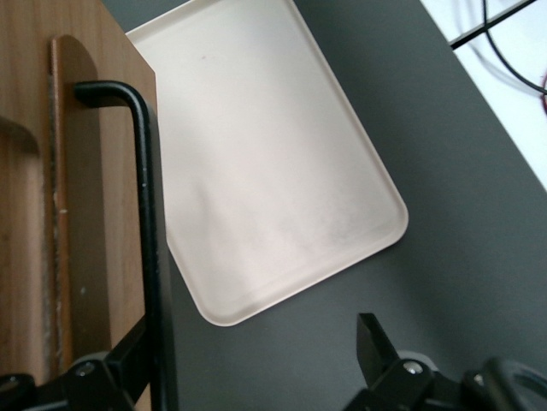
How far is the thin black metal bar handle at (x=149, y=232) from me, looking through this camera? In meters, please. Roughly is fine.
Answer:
about 0.13 meters
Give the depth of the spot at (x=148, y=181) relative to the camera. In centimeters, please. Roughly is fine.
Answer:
about 13 centimeters
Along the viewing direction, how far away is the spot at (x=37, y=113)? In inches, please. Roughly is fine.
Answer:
about 5 inches
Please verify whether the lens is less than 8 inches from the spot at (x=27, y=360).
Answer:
yes
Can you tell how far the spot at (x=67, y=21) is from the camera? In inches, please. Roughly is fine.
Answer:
about 6 inches
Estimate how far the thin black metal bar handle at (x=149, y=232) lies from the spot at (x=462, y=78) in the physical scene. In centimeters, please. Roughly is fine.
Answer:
about 42 centimeters
